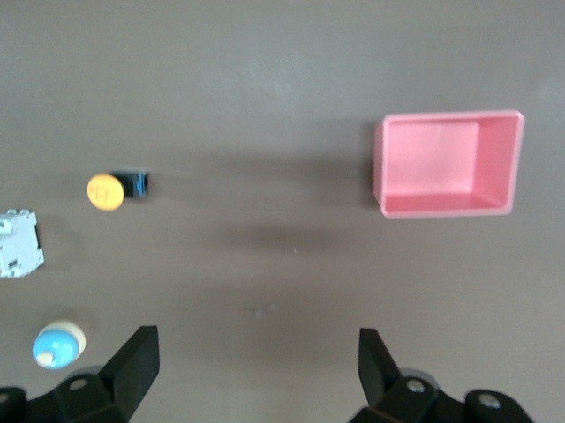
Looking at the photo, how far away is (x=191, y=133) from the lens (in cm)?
42.8

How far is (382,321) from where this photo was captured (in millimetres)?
496

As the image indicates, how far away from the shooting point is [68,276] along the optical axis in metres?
0.48

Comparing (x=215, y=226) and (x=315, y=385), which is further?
(x=315, y=385)

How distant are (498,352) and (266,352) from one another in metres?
0.35

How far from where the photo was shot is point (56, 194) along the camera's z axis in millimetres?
449

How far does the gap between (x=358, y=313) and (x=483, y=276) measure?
18.2 centimetres

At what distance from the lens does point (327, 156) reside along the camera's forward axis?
0.43 m

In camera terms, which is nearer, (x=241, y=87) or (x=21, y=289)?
(x=241, y=87)

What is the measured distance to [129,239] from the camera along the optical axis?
465 millimetres

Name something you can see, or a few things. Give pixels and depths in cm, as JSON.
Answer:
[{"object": "pink box", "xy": [447, 210], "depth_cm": 38.9}]

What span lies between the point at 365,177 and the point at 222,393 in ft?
1.30

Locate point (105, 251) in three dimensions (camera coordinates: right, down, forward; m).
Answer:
(-0.248, 0.054, 0.470)

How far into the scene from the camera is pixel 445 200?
0.42m

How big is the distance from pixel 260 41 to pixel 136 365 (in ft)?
1.24

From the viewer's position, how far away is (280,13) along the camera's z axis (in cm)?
39.2

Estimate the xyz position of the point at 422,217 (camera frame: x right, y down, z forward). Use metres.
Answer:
(0.184, 0.006, 0.456)
